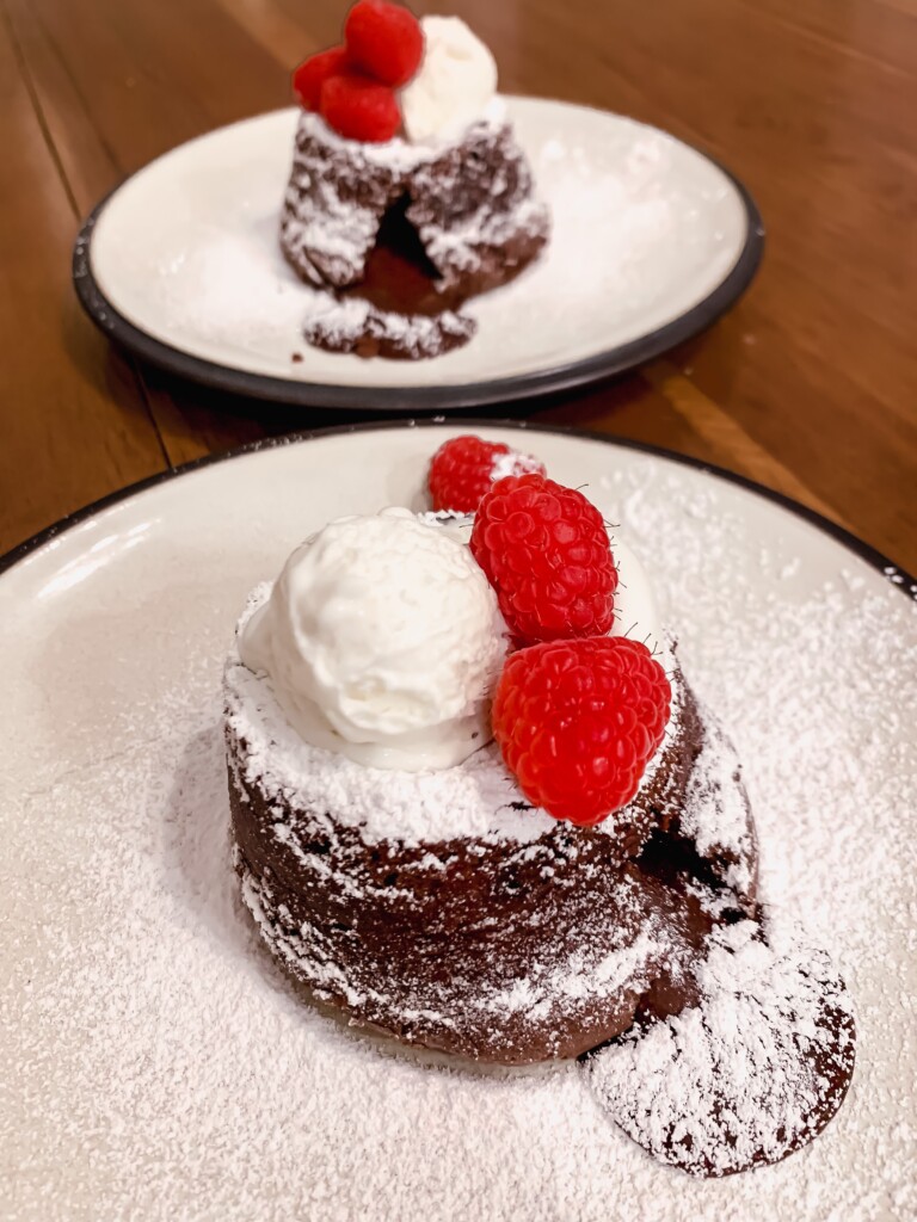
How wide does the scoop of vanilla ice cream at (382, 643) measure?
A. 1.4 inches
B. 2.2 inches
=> A. 1.4 inches
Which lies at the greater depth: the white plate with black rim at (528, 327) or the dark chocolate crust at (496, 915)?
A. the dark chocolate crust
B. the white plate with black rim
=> B. the white plate with black rim
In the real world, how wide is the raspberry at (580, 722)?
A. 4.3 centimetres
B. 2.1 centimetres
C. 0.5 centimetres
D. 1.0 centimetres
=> B. 2.1 centimetres
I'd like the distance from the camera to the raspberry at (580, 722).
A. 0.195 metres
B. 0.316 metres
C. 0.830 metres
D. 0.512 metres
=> A. 0.195 metres
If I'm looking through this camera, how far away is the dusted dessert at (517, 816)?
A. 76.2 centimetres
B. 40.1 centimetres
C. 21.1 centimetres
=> C. 21.1 centimetres
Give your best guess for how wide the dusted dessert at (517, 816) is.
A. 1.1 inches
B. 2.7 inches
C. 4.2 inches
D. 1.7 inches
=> B. 2.7 inches
